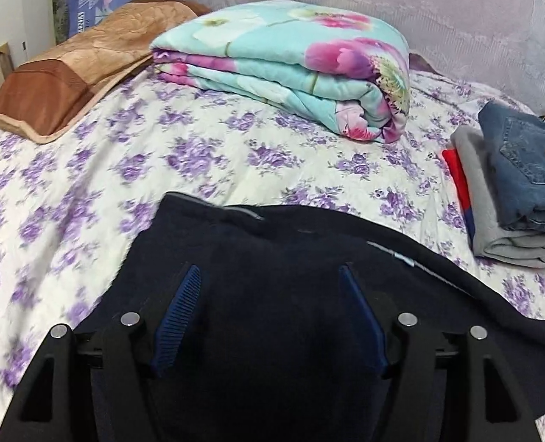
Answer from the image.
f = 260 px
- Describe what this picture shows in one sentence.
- A two-jawed gripper is over a black garment on a bed with a purple-flowered sheet, with a folded floral quilt, a brown item and a stack of folded clothes around it.
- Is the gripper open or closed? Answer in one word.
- Open
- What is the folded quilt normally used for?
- Keeping warm in bed
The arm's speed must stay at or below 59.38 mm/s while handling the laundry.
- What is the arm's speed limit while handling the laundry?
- The arm's speed limit is 59.38 mm/s.
- Let me know whether the point near (71, 65) is farther from the camera than 20 centimeters. Reply YES or NO.
- YES
- So which is further, the folded floral quilt near (292, 65) or the purple-flowered sheet near (143, 162)?
- The folded floral quilt, I'd say.
- So how far away from us is the point at (178, 44) in this picture, in centimeters?
- Its depth is about 34.3 centimeters.
- Would you say the point at (180, 184) is behind the point at (384, 354), depth-wise, from the camera's view? Reply YES or NO.
- YES
